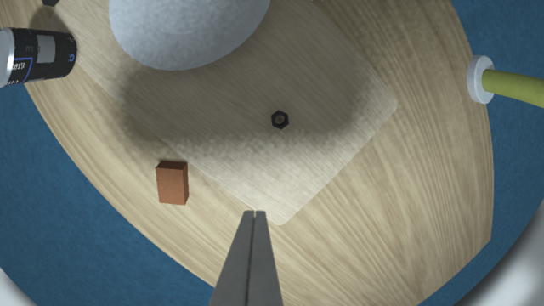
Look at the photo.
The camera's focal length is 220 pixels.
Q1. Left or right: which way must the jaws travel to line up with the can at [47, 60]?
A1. left

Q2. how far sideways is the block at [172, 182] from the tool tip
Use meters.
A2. 0.115 m to the left

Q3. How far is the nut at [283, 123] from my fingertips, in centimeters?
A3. 16.5 cm

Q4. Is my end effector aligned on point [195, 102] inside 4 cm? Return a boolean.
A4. false

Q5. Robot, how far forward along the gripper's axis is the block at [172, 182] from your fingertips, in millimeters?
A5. 116 mm

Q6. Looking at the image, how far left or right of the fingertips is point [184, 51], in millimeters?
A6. 90 mm to the left

